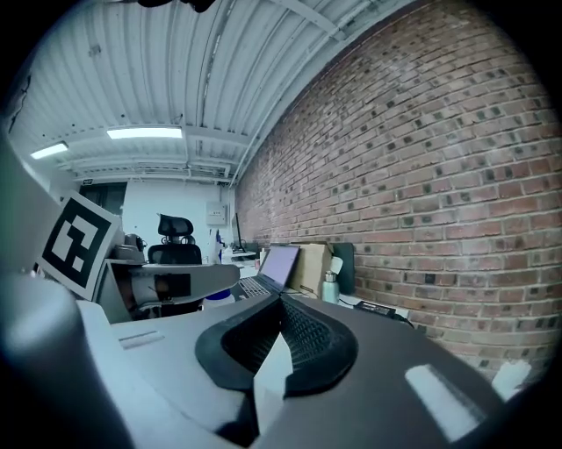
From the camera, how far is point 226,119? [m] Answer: 1.59 m
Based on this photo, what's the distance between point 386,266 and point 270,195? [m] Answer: 1.30 m
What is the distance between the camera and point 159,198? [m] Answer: 2.47 m
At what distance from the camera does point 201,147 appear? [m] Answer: 2.08 m
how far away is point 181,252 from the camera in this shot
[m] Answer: 0.82 m
